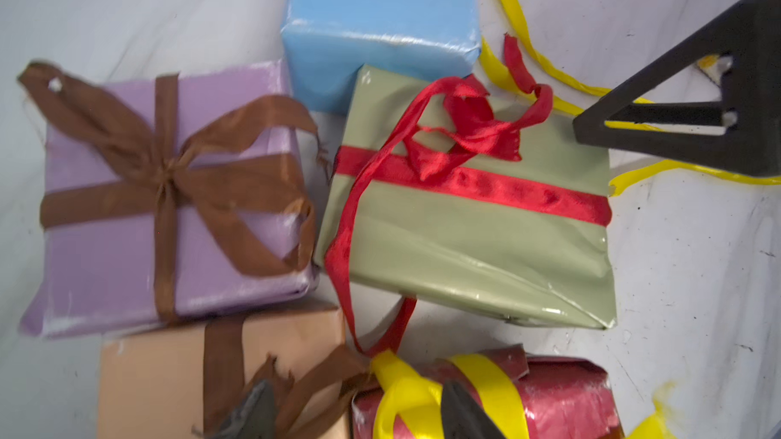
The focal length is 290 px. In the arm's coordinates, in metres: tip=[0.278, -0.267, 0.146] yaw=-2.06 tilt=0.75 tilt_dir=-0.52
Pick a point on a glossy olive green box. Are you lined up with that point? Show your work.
Glossy olive green box: at (490, 259)
Going straight down, the gripper lands at: (360, 370)
Gap right in the picture ≈ 0.074 m
Gap up in the picture ≈ 0.054 m
Picture right, in the arm's axes = (cos(yaw), sin(yaw)) = (cos(-2.06), sin(-2.06)) = (-0.470, -0.883)
Picture up, in the arm's axes = (-sin(yaw), cos(yaw)) = (0.883, -0.470)
Move = gap right × picture right + gap up × picture up = 0.074 × (-0.470, -0.883) + 0.054 × (0.883, -0.470) = (0.013, -0.091) m
Target = tip + move = (0.278, -0.267) + (0.013, -0.091) = (0.291, -0.358) m
Distance to move = √(0.013² + (-0.091)²) = 0.092 m
Lined up (within 0.02 m)? 0.092 ≥ 0.02, so no
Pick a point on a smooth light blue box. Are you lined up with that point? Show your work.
Smooth light blue box: at (402, 27)
Going straight down, the gripper lands at: (360, 370)
Gap right in the picture ≈ 0.026 m
Gap up in the picture ≈ 0.193 m
Picture right, in the arm's axes = (cos(yaw), sin(yaw)) = (cos(-2.06), sin(-2.06)) = (-0.470, -0.883)
Picture up, in the arm's axes = (-sin(yaw), cos(yaw)) = (0.883, -0.470)
Move = gap right × picture right + gap up × picture up = 0.026 × (-0.470, -0.883) + 0.193 × (0.883, -0.470) = (0.158, -0.114) m
Target = tip + move = (0.278, -0.267) + (0.158, -0.114) = (0.436, -0.381) m
Distance to move = √(0.158² + (-0.114)²) = 0.195 m
Lined up (within 0.02 m)? 0.195 ≥ 0.02, so no
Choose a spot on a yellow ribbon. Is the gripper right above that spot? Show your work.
Yellow ribbon: at (493, 66)
Going straight down, the gripper lands at: (360, 370)
Gap right in the picture ≈ 0.124 m
Gap up in the picture ≈ 0.235 m
Picture right, in the arm's axes = (cos(yaw), sin(yaw)) = (cos(-2.06), sin(-2.06)) = (-0.470, -0.883)
Picture up, in the arm's axes = (-sin(yaw), cos(yaw)) = (0.883, -0.470)
Move = gap right × picture right + gap up × picture up = 0.124 × (-0.470, -0.883) + 0.235 × (0.883, -0.470) = (0.149, -0.220) m
Target = tip + move = (0.278, -0.267) + (0.149, -0.220) = (0.427, -0.487) m
Distance to move = √(0.149² + (-0.220)²) = 0.266 m
Lined up (within 0.02 m)? 0.266 ≥ 0.02, so no
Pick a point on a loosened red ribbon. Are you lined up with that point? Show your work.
Loosened red ribbon: at (427, 169)
Going straight down, the gripper lands at: (360, 370)
Gap right in the picture ≈ 0.040 m
Gap up in the picture ≈ 0.104 m
Picture right, in the arm's axes = (cos(yaw), sin(yaw)) = (cos(-2.06), sin(-2.06)) = (-0.470, -0.883)
Picture up, in the arm's axes = (-sin(yaw), cos(yaw)) = (0.883, -0.470)
Move = gap right × picture right + gap up × picture up = 0.040 × (-0.470, -0.883) + 0.104 × (0.883, -0.470) = (0.073, -0.084) m
Target = tip + move = (0.278, -0.267) + (0.073, -0.084) = (0.351, -0.351) m
Distance to move = √(0.073² + (-0.084)²) = 0.111 m
Lined up (within 0.02 m)? 0.111 ≥ 0.02, so no
